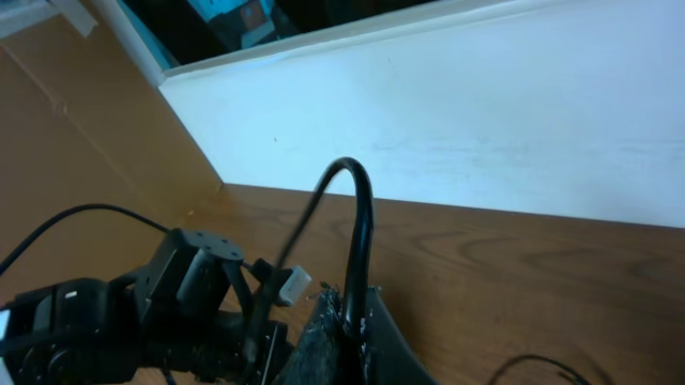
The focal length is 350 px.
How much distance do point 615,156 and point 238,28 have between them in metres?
0.77

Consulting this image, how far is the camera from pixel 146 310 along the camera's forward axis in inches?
10.87

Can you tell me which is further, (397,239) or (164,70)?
(164,70)

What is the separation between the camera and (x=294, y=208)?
2.915 feet

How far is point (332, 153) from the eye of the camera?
0.77 m

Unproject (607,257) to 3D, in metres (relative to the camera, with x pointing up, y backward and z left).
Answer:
(-0.100, -0.519, -0.405)

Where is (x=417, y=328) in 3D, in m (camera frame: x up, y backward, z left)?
(-0.214, -0.538, -0.122)

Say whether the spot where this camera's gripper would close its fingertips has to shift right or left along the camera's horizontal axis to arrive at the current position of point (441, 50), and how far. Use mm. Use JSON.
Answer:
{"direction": "right", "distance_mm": 151}

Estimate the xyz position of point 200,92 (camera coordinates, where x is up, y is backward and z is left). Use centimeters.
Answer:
(25.0, -87.8, 35.2)

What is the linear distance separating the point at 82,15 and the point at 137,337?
866 millimetres

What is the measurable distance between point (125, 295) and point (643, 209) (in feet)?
2.23

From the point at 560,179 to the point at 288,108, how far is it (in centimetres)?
52.8

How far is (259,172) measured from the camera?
3.232 ft

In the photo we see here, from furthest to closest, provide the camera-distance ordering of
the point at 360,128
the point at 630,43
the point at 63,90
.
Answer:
the point at 63,90, the point at 360,128, the point at 630,43

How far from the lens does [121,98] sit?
88.1 cm

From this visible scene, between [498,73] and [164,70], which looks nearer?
[498,73]

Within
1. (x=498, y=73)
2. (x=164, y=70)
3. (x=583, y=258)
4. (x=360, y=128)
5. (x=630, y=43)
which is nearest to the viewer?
(x=630, y=43)

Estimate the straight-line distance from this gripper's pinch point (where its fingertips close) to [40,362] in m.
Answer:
0.26

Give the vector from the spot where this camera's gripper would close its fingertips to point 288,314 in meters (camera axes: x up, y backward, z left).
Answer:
(-0.194, -0.546, 0.094)

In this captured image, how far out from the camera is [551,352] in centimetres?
45.0

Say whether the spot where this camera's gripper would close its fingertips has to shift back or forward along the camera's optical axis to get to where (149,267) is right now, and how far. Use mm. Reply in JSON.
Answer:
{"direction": "forward", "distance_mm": 202}

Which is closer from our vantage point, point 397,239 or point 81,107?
point 397,239

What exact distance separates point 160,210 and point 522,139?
915 millimetres

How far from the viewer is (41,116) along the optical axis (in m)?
0.75

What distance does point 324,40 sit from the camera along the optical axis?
0.61m

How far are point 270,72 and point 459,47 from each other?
15.05 inches

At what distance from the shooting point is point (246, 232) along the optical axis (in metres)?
0.88
